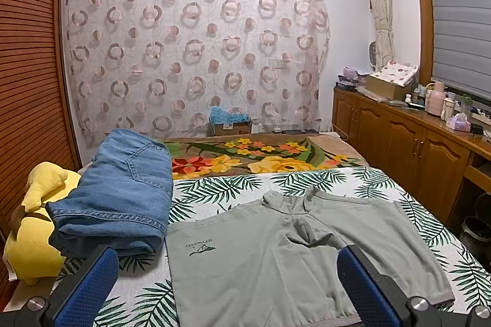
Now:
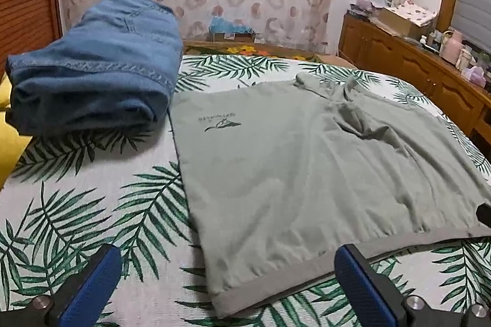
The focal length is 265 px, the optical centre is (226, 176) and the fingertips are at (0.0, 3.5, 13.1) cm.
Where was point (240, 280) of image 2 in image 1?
out of view
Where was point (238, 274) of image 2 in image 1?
out of view
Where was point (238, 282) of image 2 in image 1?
out of view
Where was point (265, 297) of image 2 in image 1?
out of view
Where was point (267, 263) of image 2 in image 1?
out of view
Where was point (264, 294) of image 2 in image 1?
out of view
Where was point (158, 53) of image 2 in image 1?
[153, 200]
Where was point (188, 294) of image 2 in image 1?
out of view
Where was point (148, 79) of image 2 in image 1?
[147, 226]
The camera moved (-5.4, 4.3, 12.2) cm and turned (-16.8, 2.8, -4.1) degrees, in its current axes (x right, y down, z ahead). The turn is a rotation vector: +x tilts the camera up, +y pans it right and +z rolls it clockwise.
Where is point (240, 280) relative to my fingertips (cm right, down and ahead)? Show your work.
In image 1: out of view, so can't triangulate
Depth by eye: about 14.4 cm
Right of the camera: about 0.8 cm
Down from the camera: about 6.0 cm
From the fingertips = (right, down, depth) - fingertips = (0.8, 6.0, 14.4) - (0.0, 3.5, 13.1) = (0.8, 2.5, 1.3) cm
Would the fingertips close on that exact spot? no
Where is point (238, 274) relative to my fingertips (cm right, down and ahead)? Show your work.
In image 1: out of view, so can't triangulate
Depth by eye: about 14.8 cm
Right of the camera: about 0.7 cm
Down from the camera: about 5.8 cm
From the fingertips = (right, down, depth) - fingertips = (0.7, 5.8, 14.8) - (0.0, 3.5, 13.1) = (0.7, 2.3, 1.7) cm
Would the fingertips close on that exact spot? no
